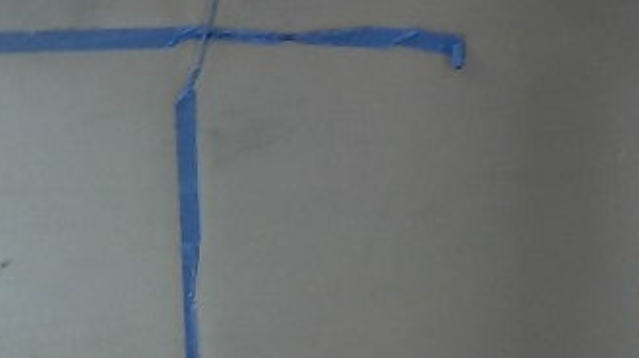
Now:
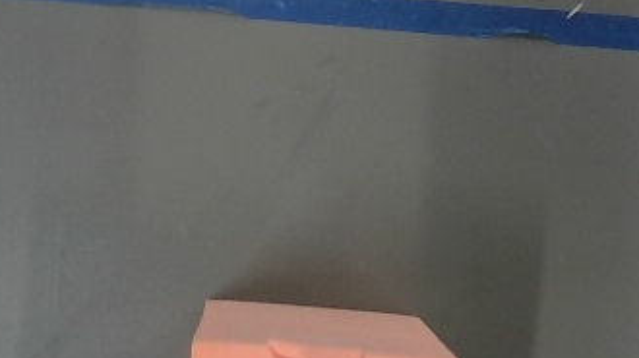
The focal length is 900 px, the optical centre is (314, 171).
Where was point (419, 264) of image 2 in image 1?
out of view
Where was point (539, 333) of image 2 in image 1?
out of view
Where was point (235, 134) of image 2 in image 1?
out of view
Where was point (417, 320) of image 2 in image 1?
out of view
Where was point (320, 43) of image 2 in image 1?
out of view
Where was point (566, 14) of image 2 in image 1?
out of view
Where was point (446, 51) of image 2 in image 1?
out of view
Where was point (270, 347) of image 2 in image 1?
out of view
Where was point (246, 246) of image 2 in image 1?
out of view
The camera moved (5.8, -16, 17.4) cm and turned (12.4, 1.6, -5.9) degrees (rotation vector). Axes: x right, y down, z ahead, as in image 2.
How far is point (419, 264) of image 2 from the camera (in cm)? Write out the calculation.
In image 1: out of view, so can't triangulate
Depth by eye ≈ 26.0 cm
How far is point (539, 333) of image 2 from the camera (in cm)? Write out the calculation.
In image 1: out of view, so can't triangulate
Depth by eye ≈ 26.2 cm
